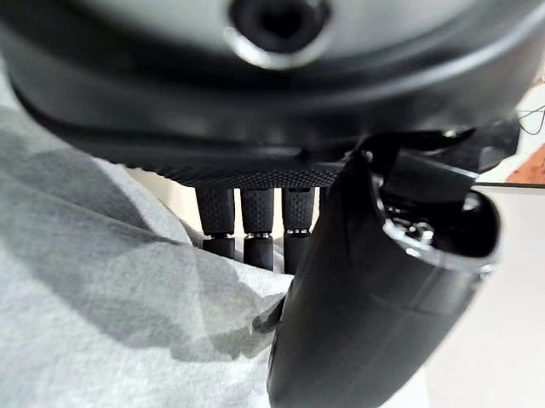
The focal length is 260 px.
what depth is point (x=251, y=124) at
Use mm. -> 54 millimetres
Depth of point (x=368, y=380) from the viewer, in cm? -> 6.9 centimetres
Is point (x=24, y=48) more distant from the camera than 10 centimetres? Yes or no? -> no
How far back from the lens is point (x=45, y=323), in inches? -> 3.0 inches
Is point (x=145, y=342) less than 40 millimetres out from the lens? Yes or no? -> no
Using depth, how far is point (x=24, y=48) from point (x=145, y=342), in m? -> 0.089 metres
